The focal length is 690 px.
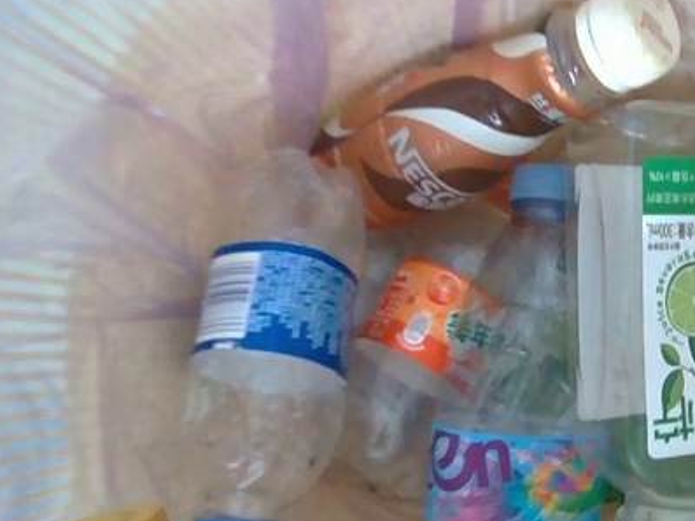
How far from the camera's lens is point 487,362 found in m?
0.269

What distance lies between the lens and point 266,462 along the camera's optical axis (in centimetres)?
22.9

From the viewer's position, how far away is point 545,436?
238 mm

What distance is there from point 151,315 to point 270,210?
0.185ft

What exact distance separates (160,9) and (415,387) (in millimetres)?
165

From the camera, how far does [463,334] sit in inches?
10.92

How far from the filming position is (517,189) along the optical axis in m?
0.262

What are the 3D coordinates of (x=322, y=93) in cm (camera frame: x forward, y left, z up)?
(28.6, 0.9, 6.8)

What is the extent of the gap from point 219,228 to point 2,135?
10.7 cm

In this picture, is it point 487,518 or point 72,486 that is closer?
point 72,486

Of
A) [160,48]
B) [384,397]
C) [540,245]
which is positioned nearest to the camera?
[160,48]

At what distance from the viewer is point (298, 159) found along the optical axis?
0.280 m

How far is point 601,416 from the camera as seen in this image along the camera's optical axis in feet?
0.713

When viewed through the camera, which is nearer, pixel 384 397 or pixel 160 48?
pixel 160 48

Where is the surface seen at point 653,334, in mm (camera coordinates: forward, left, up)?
(203, -94, -23)

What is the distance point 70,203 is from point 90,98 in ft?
0.103

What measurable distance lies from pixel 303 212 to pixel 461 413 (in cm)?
9.5

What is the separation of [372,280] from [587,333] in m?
0.127

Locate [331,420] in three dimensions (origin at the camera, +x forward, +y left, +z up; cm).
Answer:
(24.9, 0.5, -5.8)

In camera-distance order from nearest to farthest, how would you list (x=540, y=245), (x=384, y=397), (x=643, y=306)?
(x=643, y=306) → (x=540, y=245) → (x=384, y=397)

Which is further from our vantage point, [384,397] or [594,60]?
[384,397]

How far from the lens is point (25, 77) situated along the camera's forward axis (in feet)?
0.625

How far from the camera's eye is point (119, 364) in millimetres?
233
